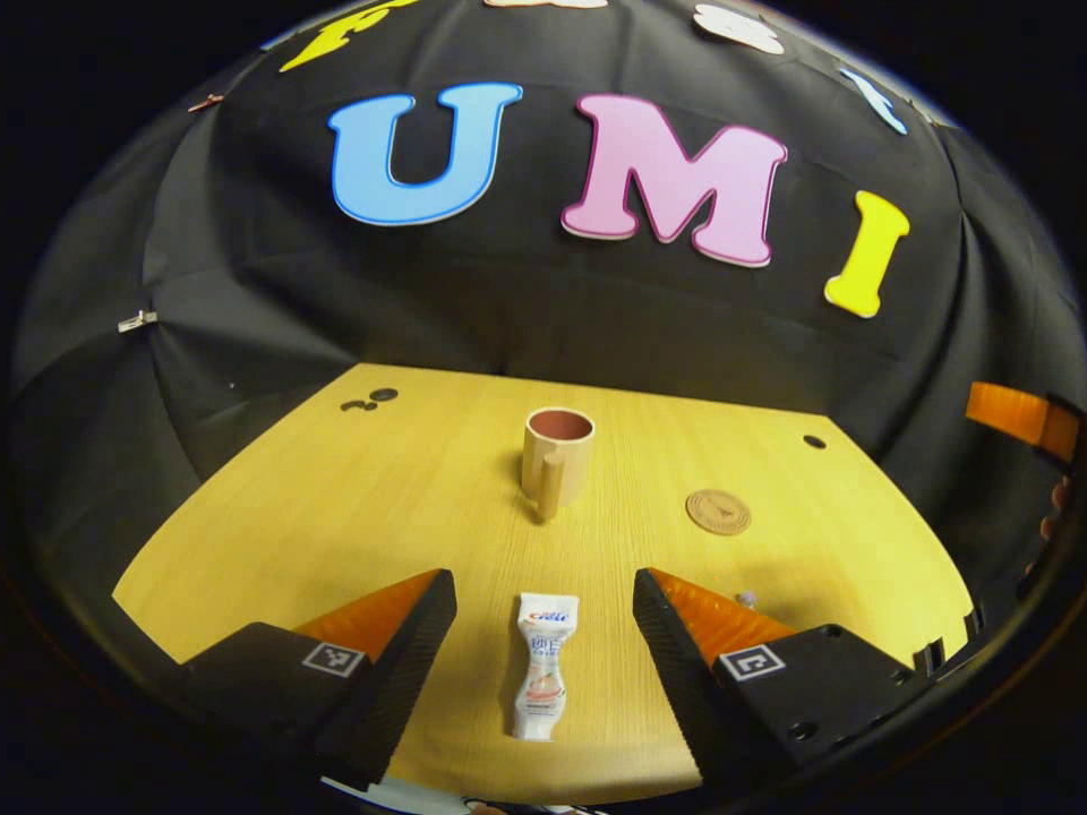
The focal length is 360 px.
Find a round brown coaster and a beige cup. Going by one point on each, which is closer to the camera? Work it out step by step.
Round brown coaster: pixel (718, 511), depth ≈ 41.1 cm
Beige cup: pixel (554, 455), depth ≈ 34.4 cm
Comparison: 34.4 < 41.1
Answer: beige cup
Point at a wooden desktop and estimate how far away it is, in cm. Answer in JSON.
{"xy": [334, 509], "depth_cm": 35.4}
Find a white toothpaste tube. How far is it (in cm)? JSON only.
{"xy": [541, 666], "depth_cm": 20.2}
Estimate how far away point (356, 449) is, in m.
0.460
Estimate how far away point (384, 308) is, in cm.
61.4
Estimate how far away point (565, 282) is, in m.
0.558
